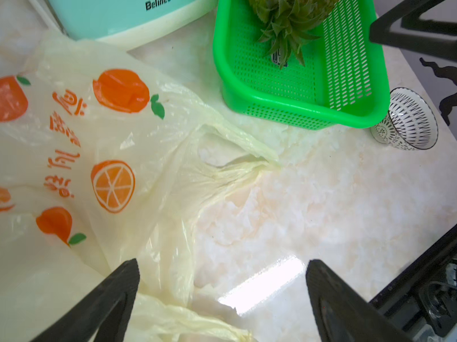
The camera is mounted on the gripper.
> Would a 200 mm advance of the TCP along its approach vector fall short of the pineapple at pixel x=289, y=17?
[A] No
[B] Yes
[B] Yes
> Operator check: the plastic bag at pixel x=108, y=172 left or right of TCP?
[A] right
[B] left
[B] left
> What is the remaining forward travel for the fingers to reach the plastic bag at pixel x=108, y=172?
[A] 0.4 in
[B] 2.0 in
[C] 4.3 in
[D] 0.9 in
[C] 4.3 in
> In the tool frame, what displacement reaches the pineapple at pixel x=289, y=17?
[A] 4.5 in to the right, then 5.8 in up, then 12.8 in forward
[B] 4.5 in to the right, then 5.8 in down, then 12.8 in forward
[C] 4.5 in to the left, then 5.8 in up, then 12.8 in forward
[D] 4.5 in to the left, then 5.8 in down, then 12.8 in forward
[A] 4.5 in to the right, then 5.8 in up, then 12.8 in forward
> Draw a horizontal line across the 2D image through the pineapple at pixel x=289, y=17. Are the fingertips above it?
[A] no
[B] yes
[A] no
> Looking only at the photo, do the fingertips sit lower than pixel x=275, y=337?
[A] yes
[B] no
[B] no
